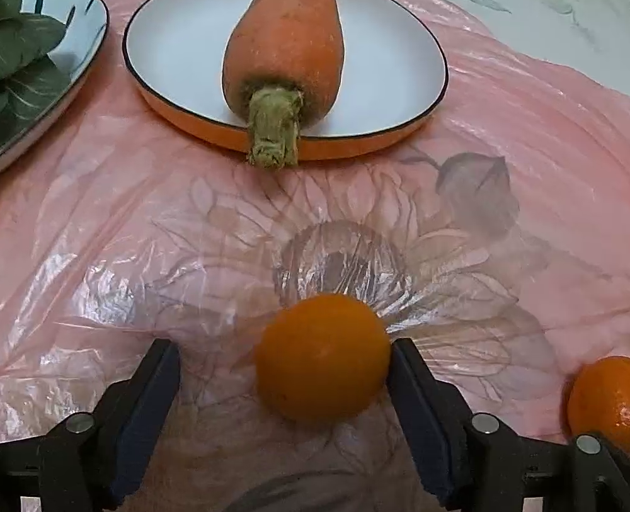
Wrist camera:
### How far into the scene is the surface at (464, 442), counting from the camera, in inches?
2.9 inches.

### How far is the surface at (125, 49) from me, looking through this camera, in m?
0.146 metres.

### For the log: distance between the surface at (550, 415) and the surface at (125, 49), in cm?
24.7 centimetres.

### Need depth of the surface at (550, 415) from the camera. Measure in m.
0.128 metres.

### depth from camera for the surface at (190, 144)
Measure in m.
0.150 metres.

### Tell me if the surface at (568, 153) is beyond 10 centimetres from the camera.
Yes.

